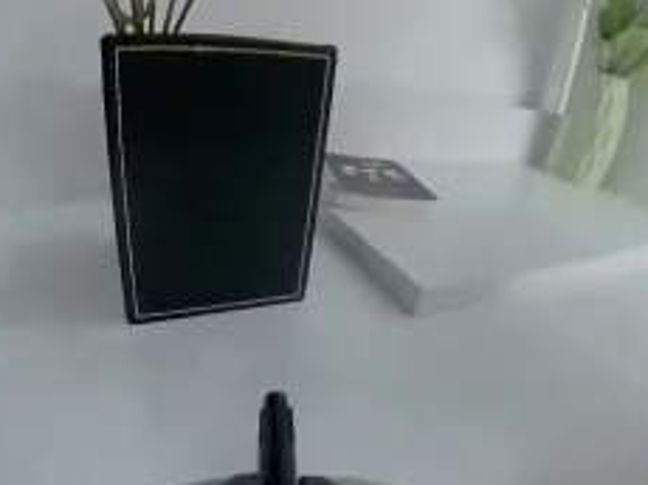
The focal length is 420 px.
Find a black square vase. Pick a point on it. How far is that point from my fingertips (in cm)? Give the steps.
Where the fingertips would meet: at (304, 463), depth: about 11.0 cm
Black square vase: at (218, 125), depth: about 15.3 cm
Ahead = object depth - fingertip depth = 15.3 - 11.0 = 4.3 cm
Right of the fingertips: about -2.9 cm
Down from the fingertips: about -10.6 cm
Straight-line distance = sqrt(ahead^2 + right^2 + down^2) = sqrt(4.3^2 + (-2.9)^2 + (-10.6)^2) = 11.8 cm
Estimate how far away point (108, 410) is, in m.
0.15
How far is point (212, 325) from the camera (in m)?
0.19
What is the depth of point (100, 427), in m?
0.14
